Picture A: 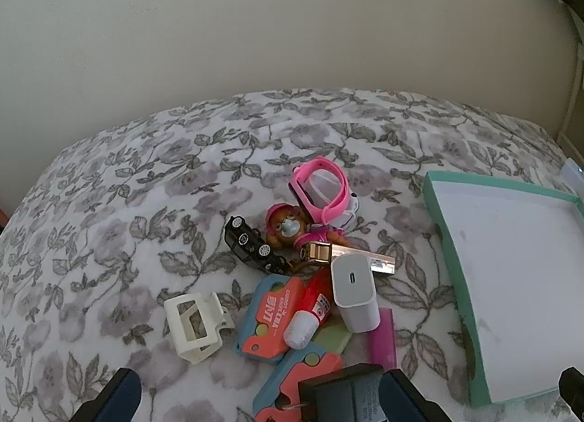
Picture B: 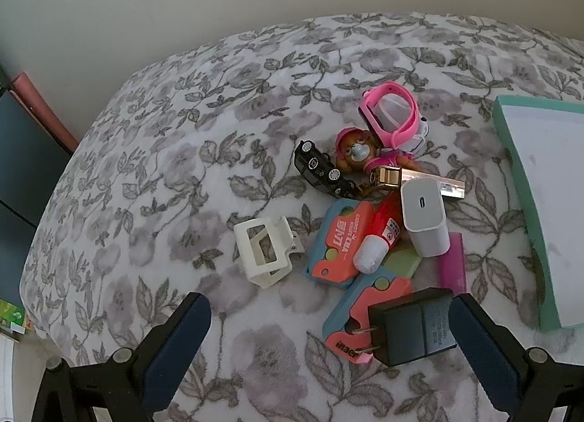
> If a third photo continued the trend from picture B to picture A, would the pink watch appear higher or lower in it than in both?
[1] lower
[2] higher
1
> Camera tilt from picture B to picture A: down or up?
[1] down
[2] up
2
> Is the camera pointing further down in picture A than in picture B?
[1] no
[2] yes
1
